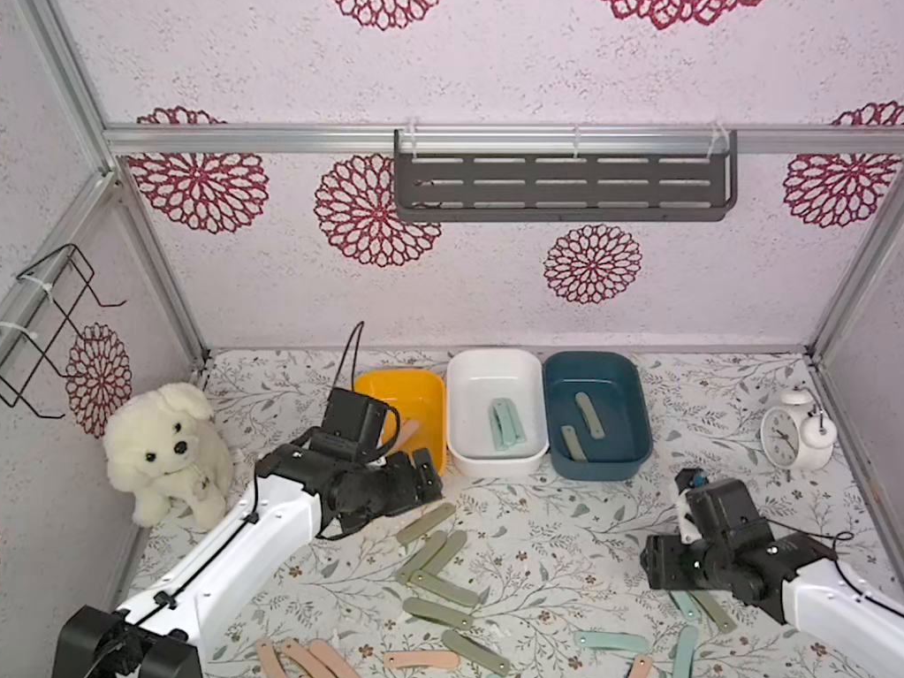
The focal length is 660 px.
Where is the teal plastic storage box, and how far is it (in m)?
(617, 386), 1.156 m
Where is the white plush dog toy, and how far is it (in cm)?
(163, 449), 88.1 cm
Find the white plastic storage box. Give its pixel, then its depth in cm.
(497, 398), 115.5 cm
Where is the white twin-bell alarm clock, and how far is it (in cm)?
(797, 439), 98.5 cm
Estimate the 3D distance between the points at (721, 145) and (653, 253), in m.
0.223
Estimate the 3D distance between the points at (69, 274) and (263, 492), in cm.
50.9
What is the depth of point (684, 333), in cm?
127.2
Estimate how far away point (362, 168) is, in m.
1.002
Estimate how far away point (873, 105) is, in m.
0.932
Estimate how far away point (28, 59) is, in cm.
83.2
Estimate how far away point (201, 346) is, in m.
1.259
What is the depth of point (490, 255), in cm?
113.1
